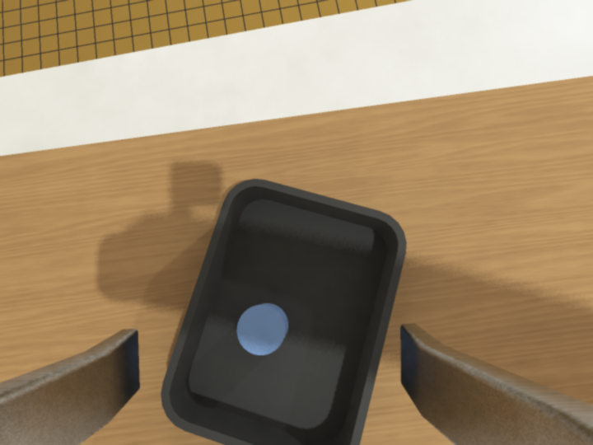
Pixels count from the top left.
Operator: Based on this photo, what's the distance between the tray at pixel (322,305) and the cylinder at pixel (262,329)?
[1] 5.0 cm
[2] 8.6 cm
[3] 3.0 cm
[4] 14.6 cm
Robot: 1
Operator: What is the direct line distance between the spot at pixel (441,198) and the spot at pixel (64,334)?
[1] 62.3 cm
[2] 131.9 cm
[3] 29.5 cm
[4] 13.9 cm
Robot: 3
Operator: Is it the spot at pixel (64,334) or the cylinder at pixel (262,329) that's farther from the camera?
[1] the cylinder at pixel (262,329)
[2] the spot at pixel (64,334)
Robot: 2
